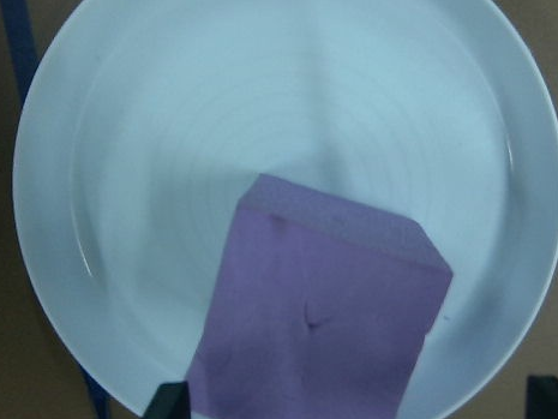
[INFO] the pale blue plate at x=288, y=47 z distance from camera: 20.1 cm.
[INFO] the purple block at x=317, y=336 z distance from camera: 15.6 cm.
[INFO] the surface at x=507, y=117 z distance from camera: 19.7 cm.
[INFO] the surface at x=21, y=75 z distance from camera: 21.6 cm.
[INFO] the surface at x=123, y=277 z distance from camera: 22.0 cm.
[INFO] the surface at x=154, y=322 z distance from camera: 22.2 cm.
